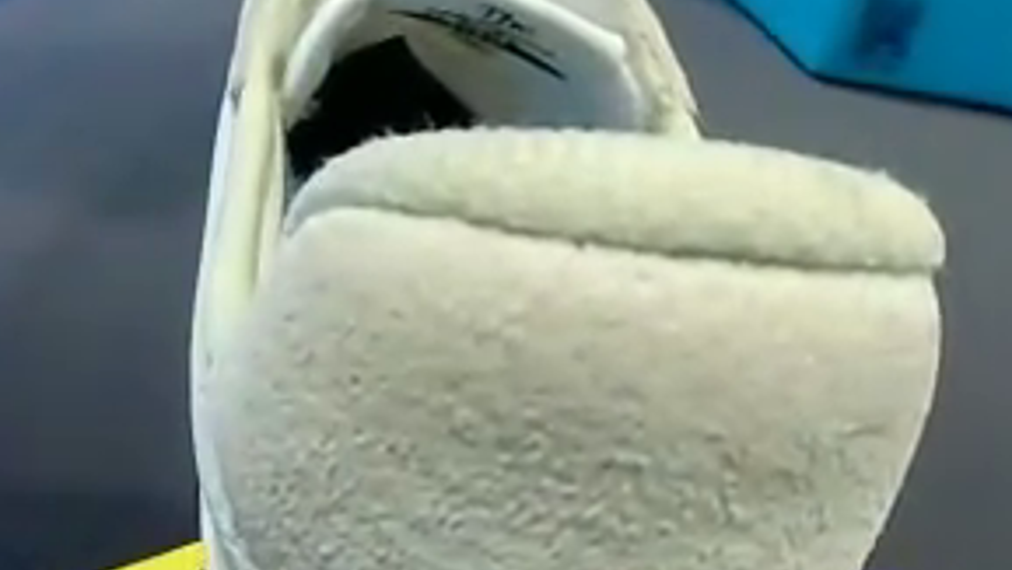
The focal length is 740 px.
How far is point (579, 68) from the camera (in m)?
0.107
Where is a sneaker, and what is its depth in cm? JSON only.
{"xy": [562, 379], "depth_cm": 5.4}
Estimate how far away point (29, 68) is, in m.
0.312
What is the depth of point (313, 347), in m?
0.056
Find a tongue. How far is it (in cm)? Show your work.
Pixel: (509, 50)
Edge pixels: (300, 42), (626, 55)
Span in pixels = √((626 - 300)² + (55 - 42)²) = 326 px
Actual span ≈ 4.8 cm
Distance from the camera = focal length · actual span / span in pixels = 740 · 4.8 / 326 = 10.9 cm
